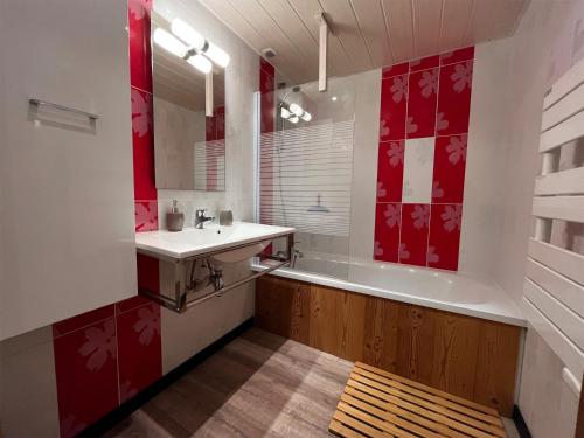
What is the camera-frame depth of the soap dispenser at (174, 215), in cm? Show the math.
Edge pixels: (174, 199), (174, 231)
Physical span across the line of sight ~ 17.9 cm
Span in pixels = 231 - 199 = 32 px
Focal length ~ 240 px
Distance = focal length * physical span / span in pixels = 240 * 17.9 / 32 = 134.2 cm
